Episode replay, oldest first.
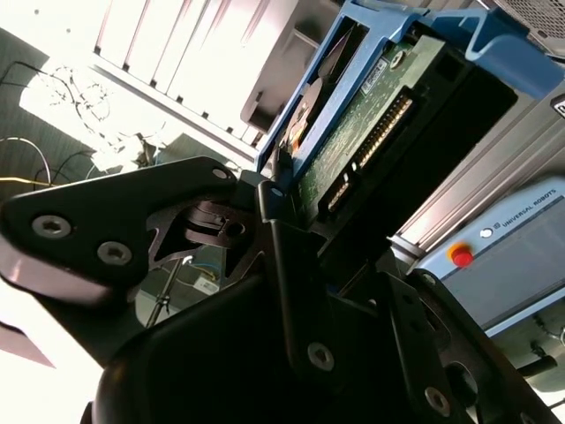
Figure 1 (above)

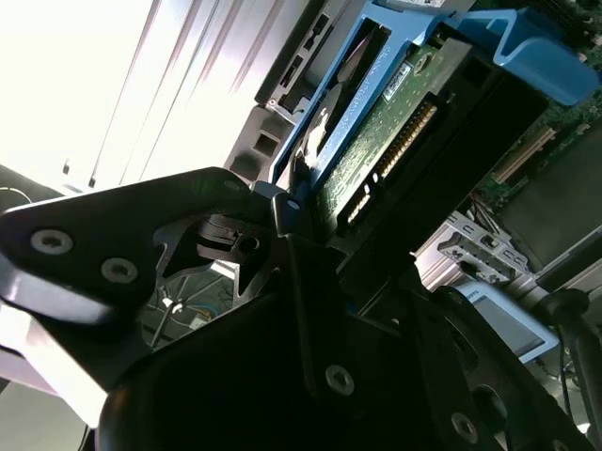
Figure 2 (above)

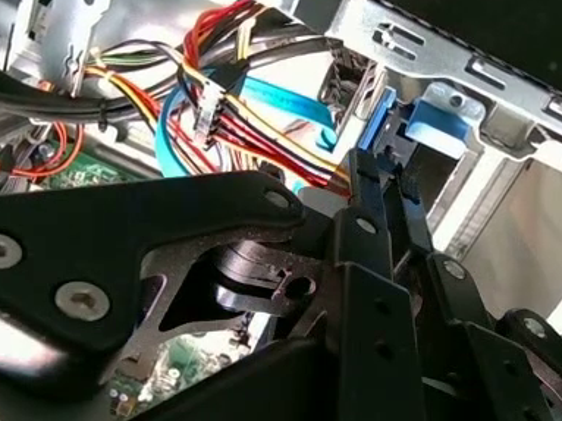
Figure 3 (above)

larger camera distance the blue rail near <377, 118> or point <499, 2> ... The blue rail near <377, 118>
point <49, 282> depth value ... 7.3 centimetres
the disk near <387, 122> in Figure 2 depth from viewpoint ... 11.7 centimetres
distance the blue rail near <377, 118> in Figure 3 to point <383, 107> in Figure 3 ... 0.4 centimetres
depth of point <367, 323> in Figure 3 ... 8.7 centimetres
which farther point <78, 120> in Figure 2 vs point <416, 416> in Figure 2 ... Point <78, 120> in Figure 2
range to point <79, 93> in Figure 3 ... 28.5 centimetres
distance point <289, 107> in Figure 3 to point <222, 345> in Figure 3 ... 21.0 centimetres
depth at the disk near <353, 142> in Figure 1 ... 11.3 centimetres
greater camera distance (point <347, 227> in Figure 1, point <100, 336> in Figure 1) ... Point <347, 227> in Figure 1
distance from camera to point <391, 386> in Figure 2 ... 7.9 centimetres
